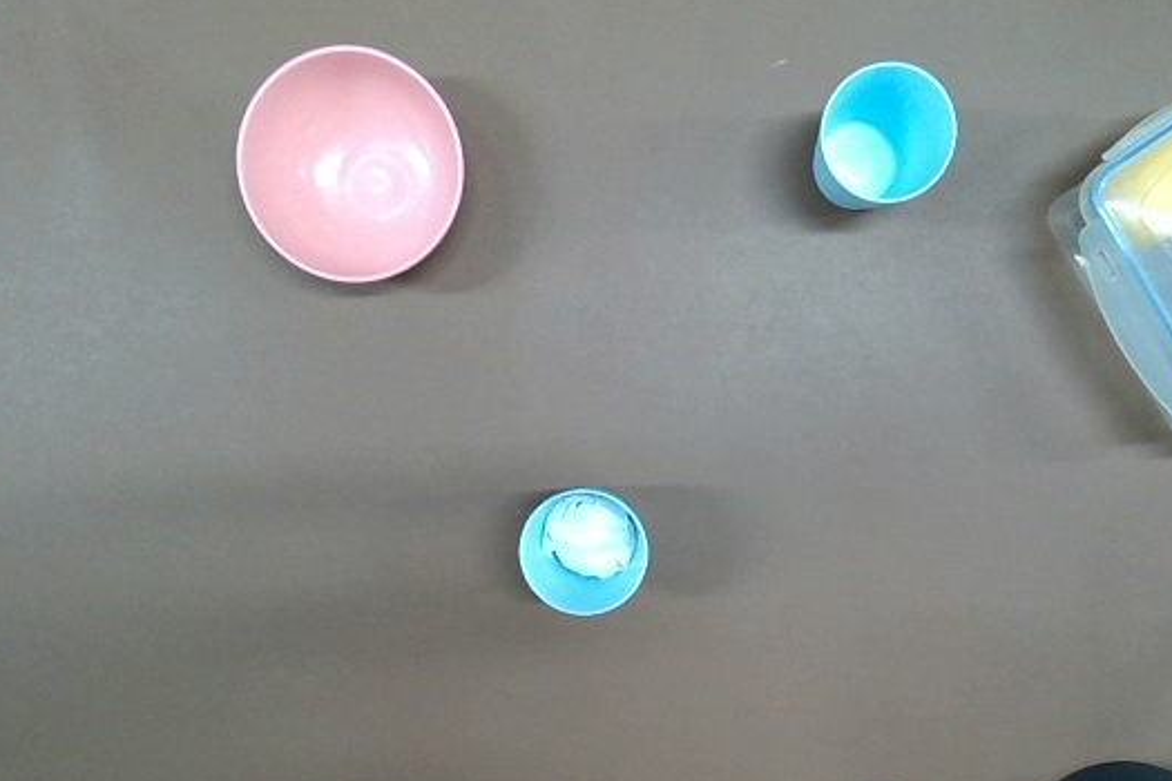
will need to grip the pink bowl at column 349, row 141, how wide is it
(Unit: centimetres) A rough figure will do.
13 cm
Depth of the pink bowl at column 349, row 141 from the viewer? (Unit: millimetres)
544 mm from the camera.
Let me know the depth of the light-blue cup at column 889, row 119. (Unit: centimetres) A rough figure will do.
Roughly 53 cm.
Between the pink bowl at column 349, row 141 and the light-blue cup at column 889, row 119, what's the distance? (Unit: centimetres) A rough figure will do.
About 34 cm apart.
